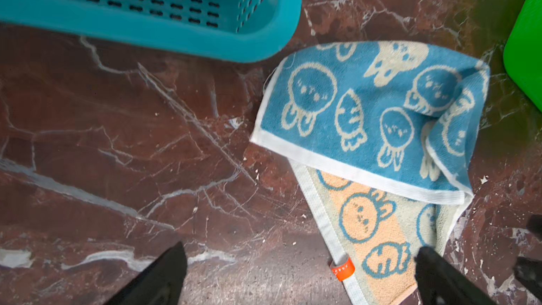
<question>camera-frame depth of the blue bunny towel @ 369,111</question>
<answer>From the lens, the blue bunny towel @ 369,111 is about 255 mm away.</answer>
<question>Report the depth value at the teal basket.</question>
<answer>From the lens, the teal basket is about 221 mm away.</answer>
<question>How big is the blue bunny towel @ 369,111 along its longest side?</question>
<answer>Physically, the blue bunny towel @ 369,111 is about 230 mm in length.</answer>
